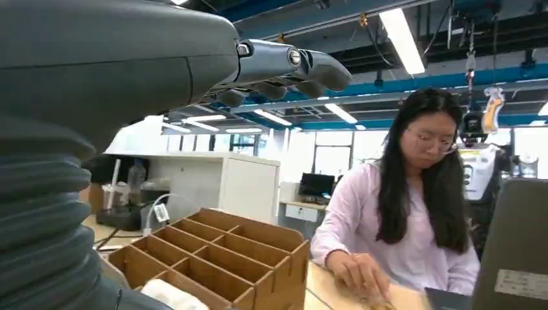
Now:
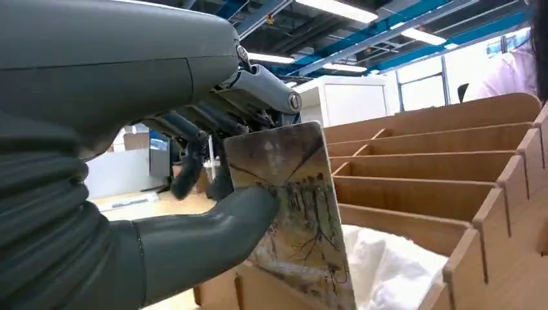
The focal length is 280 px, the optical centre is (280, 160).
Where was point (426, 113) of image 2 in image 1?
[261, 224]
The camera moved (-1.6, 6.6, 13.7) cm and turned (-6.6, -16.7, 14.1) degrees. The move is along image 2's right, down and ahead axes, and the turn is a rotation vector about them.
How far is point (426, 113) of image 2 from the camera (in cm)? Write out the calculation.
Match in image 1: (261, 224)
Lens distortion: small
Without the rotation = (261, 224) rotated by (6.6, 16.7, -14.1) degrees = (355, 185)
Parallax in y = 185 − 113 = 72 px
Pixels from centre = 185 − 160 = 25 px
Depth = (focal length × move down − pixels from centre × move ahead) ÷ parallax = (280 × 6.6 − 25 × 13.7) ÷ 72 = (1848 − 342.5) ÷ 72 = 1505.5 ÷ 72 = 20.9 cm
